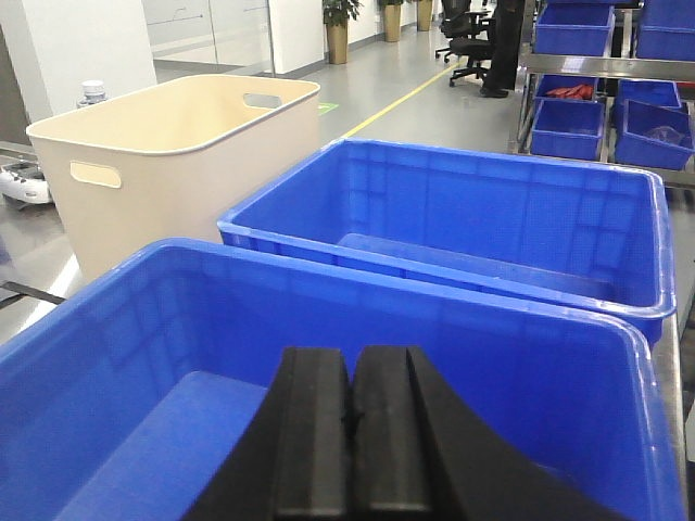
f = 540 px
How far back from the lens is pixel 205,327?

about 53.8 cm

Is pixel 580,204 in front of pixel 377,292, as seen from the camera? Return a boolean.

false

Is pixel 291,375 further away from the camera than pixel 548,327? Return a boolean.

false

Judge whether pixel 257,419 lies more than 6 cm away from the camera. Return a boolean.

true

